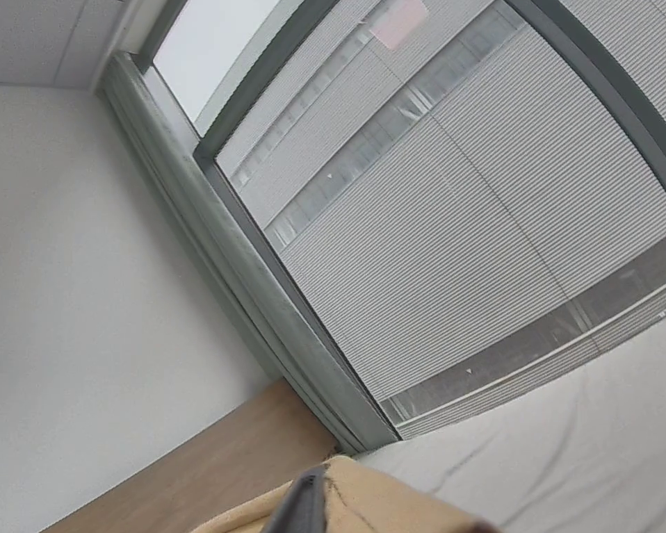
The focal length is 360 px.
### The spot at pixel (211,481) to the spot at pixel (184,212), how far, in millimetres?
1162 mm

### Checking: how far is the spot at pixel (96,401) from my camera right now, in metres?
1.034 m

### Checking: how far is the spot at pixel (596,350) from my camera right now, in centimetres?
105.2 cm

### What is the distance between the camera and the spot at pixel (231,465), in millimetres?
1153 mm

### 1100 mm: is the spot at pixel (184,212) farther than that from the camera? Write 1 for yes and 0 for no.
1

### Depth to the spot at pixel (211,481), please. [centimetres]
107.1 cm

